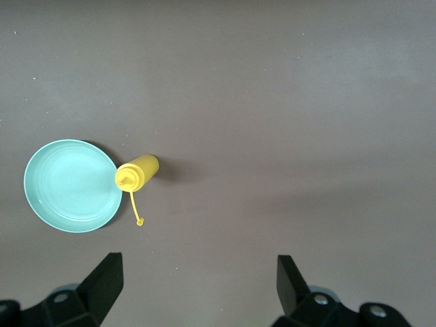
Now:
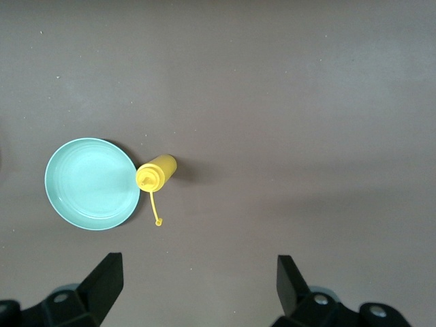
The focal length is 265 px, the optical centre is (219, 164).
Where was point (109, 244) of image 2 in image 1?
[92, 246]
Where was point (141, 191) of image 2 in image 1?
[122, 191]
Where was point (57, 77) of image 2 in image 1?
[34, 78]
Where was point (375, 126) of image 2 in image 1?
[353, 121]
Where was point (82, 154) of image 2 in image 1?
[62, 156]
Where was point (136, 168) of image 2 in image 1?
[116, 169]
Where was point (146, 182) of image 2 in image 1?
[125, 182]
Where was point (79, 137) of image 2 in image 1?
[58, 139]
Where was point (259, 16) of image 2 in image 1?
[237, 15]
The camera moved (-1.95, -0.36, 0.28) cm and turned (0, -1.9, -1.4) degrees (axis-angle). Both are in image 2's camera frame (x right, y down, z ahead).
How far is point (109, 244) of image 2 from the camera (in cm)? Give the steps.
Same point in image 1: (92, 246)
Lens distortion: small
Without the rotation = (92, 246) rotated by (0, 1.9, 1.4) degrees = (101, 242)
Disparity in x = 101 − 109 = -8 px, too small to triangulate
Depth ≈ 59.5 cm
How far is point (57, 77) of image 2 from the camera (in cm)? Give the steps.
Same point in image 1: (34, 78)
Lens distortion: small
Without the rotation = (34, 78) rotated by (0, 1.9, 1.4) degrees = (49, 76)
Disparity in x = 49 − 57 = -8 px, too small to triangulate
Depth ≈ 53.1 cm
